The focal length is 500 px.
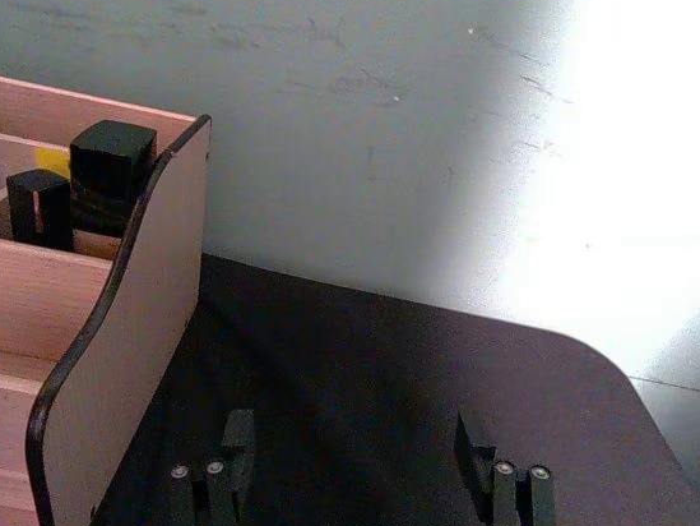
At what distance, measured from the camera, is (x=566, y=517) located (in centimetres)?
27.8

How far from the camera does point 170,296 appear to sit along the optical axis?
0.28 metres

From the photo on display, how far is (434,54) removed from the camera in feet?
1.12

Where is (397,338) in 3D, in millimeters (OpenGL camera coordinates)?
(34, -56, -370)

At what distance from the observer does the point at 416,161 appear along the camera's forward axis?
0.38 meters

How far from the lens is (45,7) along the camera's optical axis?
333mm

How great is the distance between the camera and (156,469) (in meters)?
0.24

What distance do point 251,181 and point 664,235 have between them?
33.1 cm

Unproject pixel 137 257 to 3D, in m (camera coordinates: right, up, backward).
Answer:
(-0.090, 0.002, -0.209)

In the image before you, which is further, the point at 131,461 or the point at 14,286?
the point at 131,461

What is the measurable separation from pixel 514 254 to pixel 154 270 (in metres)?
0.29

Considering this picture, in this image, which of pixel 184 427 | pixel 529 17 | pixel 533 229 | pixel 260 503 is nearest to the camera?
pixel 260 503

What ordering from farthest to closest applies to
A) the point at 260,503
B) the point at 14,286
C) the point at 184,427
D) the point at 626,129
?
the point at 626,129, the point at 184,427, the point at 260,503, the point at 14,286

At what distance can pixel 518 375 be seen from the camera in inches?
14.50

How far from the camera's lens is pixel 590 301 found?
1.452 feet

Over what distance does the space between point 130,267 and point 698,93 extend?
1.239 feet

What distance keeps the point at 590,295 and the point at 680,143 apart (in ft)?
0.45

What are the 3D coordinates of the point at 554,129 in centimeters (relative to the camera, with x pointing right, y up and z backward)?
(14.6, 9.6, -36.4)

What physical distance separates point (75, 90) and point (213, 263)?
0.16 meters

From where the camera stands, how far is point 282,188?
39.4cm

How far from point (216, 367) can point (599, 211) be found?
1.017 feet

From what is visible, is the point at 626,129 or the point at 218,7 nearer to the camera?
the point at 218,7

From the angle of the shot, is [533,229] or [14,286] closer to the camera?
[14,286]
